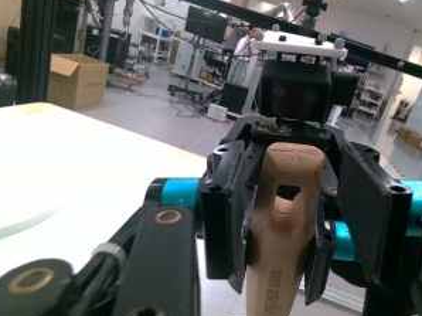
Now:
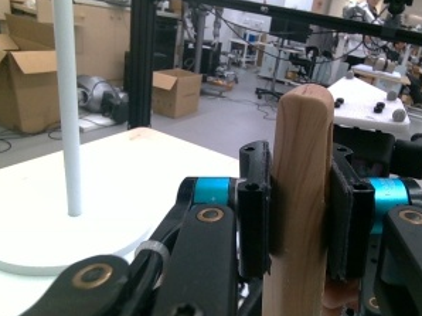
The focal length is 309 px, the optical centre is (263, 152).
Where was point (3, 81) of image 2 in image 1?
out of view
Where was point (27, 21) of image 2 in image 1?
out of view
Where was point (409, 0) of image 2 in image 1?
[324, 5]
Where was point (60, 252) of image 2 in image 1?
out of view
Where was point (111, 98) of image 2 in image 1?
out of view
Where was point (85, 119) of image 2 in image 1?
out of view
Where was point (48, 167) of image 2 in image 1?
out of view
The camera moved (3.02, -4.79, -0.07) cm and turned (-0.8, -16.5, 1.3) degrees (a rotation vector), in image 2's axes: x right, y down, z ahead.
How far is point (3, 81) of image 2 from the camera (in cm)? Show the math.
In image 1: out of view, so can't triangulate
Estimated depth ≈ 181.0 cm
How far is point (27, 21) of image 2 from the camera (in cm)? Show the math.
In image 1: out of view, so can't triangulate
Estimated depth ≈ 204.7 cm
